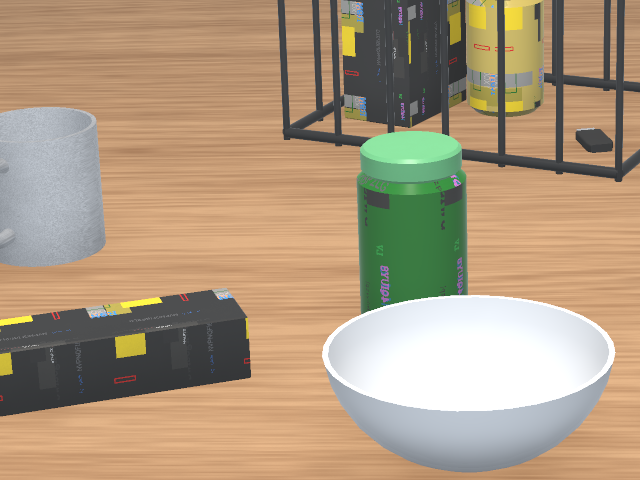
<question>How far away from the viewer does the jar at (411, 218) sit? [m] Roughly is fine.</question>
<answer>1.2 meters</answer>
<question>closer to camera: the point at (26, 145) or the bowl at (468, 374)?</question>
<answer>the bowl at (468, 374)</answer>
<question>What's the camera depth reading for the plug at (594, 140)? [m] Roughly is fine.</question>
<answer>1.5 meters</answer>
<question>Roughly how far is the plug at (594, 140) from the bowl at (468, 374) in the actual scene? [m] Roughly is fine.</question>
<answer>0.5 meters</answer>
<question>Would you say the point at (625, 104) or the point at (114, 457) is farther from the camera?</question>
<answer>the point at (625, 104)</answer>
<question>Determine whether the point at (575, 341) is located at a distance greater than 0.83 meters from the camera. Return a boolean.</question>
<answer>true</answer>
